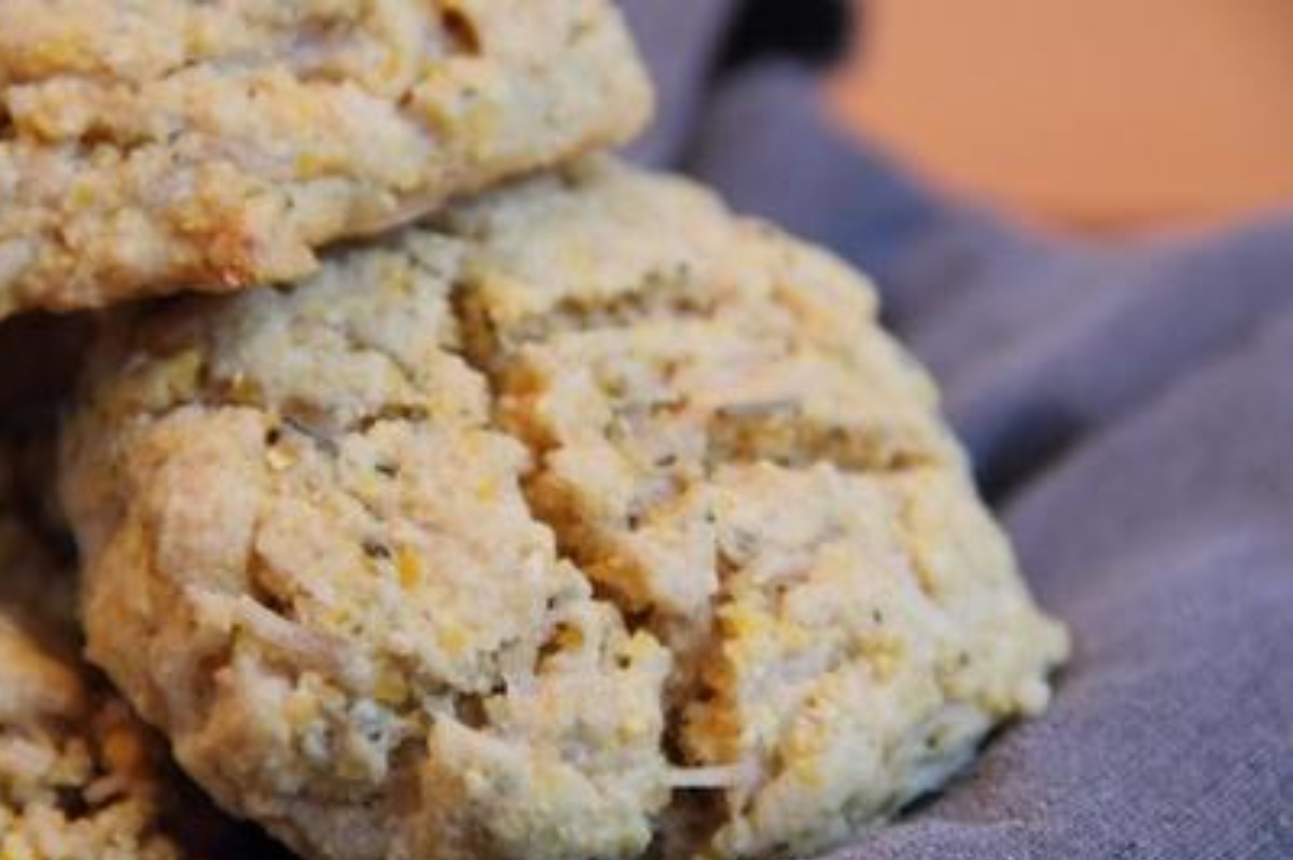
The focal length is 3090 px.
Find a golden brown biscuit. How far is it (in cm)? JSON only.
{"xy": [551, 551], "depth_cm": 21.2}
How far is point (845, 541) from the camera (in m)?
0.223
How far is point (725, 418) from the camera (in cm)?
22.5
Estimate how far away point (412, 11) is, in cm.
21.9
